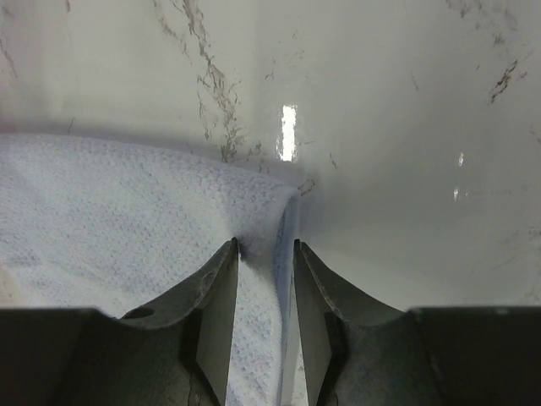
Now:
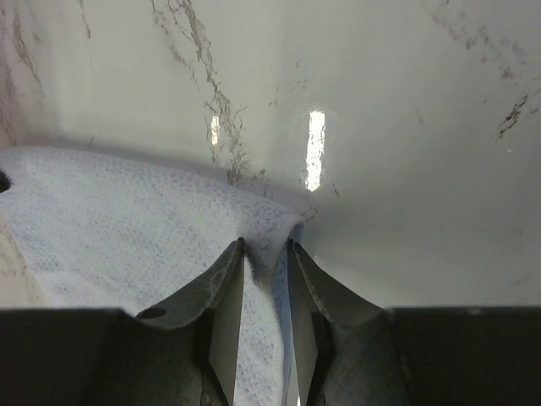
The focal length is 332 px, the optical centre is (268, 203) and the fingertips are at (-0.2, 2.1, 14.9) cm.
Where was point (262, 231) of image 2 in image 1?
[258, 205]
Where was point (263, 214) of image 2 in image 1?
[258, 188]
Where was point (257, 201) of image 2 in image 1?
[251, 177]
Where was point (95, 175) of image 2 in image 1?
[77, 158]
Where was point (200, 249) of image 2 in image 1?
[192, 229]
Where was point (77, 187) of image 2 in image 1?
[55, 173]
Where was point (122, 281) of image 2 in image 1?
[107, 269]
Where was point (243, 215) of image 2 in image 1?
[238, 190]
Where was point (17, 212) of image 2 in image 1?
out of view
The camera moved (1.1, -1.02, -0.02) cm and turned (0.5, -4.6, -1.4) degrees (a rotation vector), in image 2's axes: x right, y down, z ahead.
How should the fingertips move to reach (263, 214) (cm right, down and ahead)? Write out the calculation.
Match in image 1: (258, 188)
Lens distortion: small
Without the rotation = (258, 188) rotated by (-0.5, 4.6, 1.4) degrees = (285, 191)
Shift in y = 191 − 214 = -23 px
Pixels from centre = 191 − 203 = -12 px
Depth = (focal length × move down − pixels from centre × move ahead) / shift = (332 × (-1.02) − (-12) × (-0.02)) / (-23) = (-338.64 − 0.24) / (-23) = -338.88 / (-23) = 14.7 cm
Right of the camera = (x − centre x) × depth / focal length = (263 − 268) × 14.7 / 332 = -0.2 cm
Down from the camera = (y − centre y) × depth / focal length = (214 − 203) × 14.7 / 332 = 0.5 cm
Offset = (right, down, depth) − fingertips = (-0.2, 0.5, 14.7) − (-0.2, 2.1, 14.9) = (0.0, -1.6, -0.2) cm
Between the fingers? maybe
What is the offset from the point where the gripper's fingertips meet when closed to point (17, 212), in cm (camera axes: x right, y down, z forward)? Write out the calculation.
Match in image 1: out of view, so can't triangulate
Estimated depth ≈ 24.9 cm
Right of the camera ≈ -19.2 cm
Down from the camera ≈ 0.7 cm
Offset = (right, down, depth) − fingertips = (-19.2, 0.7, 24.9) − (-0.2, 2.1, 14.9) = (-19.0, -1.4, 10.0) cm
Between the fingers? no
